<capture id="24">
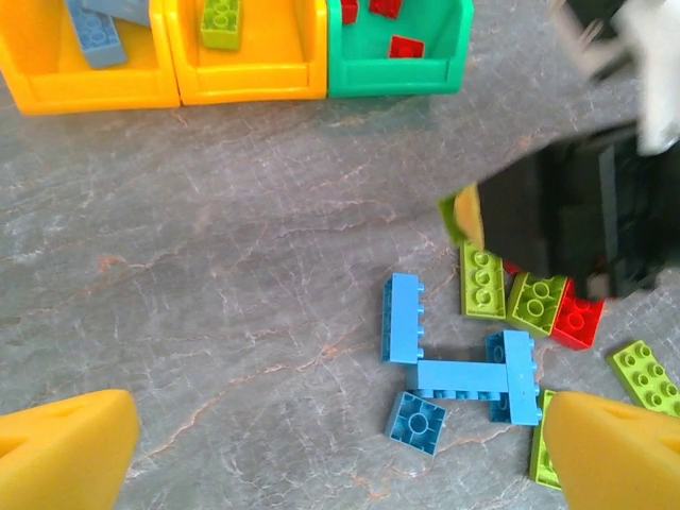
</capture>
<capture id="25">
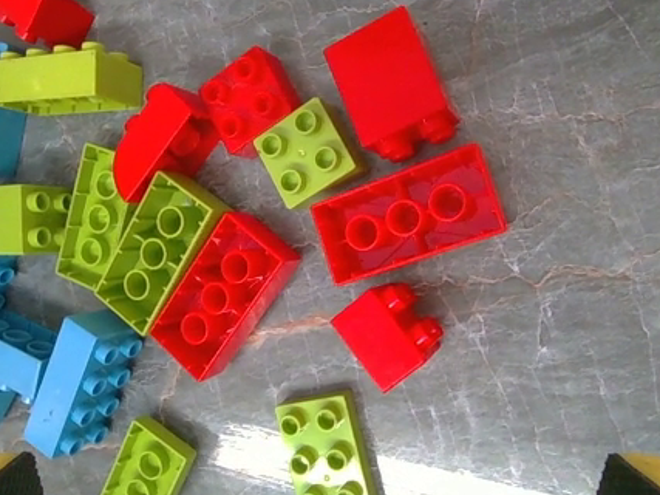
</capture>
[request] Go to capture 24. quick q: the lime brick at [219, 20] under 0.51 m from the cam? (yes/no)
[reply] yes
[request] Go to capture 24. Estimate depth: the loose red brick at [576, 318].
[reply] The camera is separated from the loose red brick at [576, 318] by 0.321 m.
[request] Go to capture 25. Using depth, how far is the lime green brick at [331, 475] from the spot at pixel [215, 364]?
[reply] The straight-line distance between the lime green brick at [331, 475] and the spot at pixel [215, 364] is 0.065 m.
